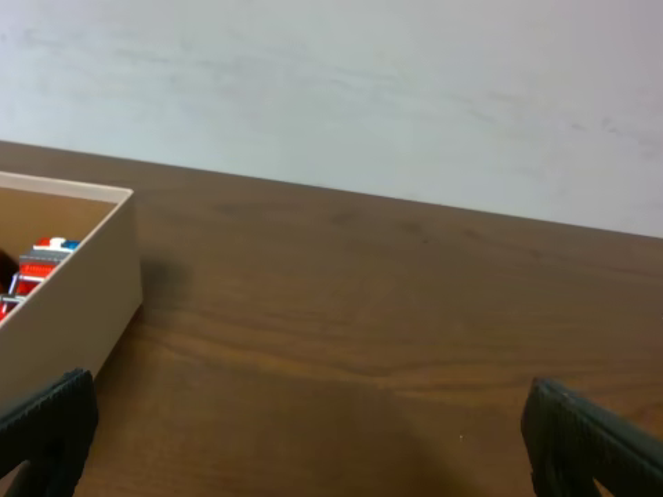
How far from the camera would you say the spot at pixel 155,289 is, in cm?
37.9 cm
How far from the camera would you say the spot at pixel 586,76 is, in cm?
52.7 cm
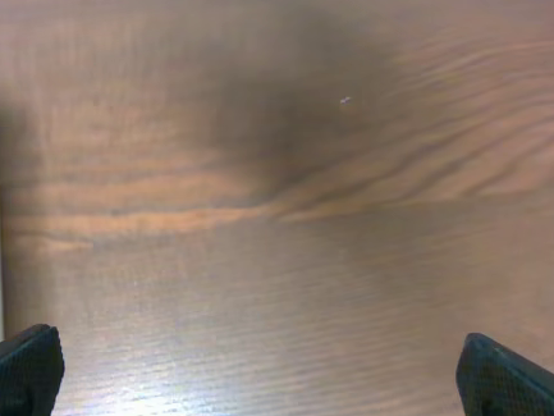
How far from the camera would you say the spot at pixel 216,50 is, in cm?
33.4 cm
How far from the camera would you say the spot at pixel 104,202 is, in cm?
30.3 cm
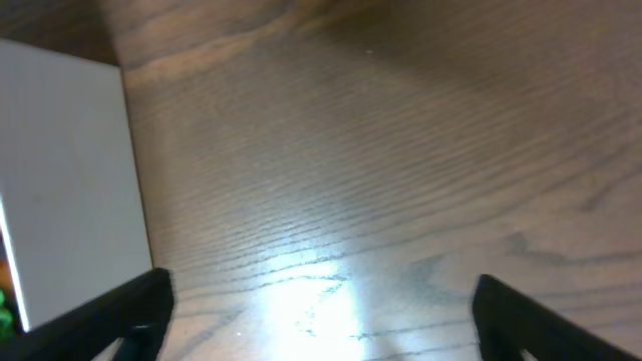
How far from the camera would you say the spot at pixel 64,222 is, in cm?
19.5 cm
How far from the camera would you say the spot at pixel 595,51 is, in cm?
20.5 cm
